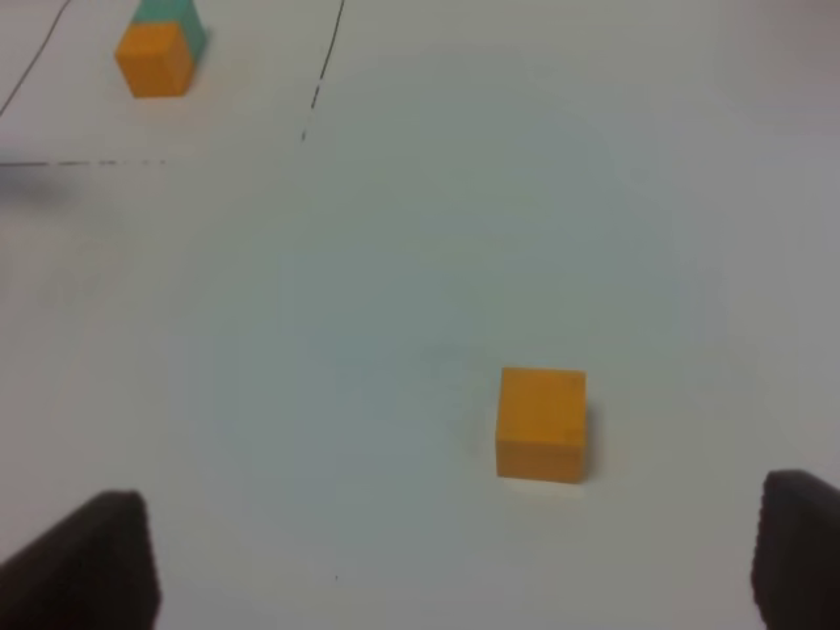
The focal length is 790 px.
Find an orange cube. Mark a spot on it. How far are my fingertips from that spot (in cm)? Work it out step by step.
Where the fingertips would meet: at (448, 522), depth ≈ 12.0 cm
Orange cube: at (541, 423), depth ≈ 36.3 cm
Forward = object depth - fingertip depth = 36.3 - 12.0 = 24.3 cm
Right of the fingertips ≈ 5.2 cm
Down from the fingertips ≈ 1.7 cm
Total distance = sqrt(forward^2 + right^2 + down^2) = sqrt(24.3^2 + 5.2^2 + 1.7^2) = 24.9 cm
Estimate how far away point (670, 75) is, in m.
0.560
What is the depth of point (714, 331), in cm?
42.4
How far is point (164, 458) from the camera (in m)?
0.410
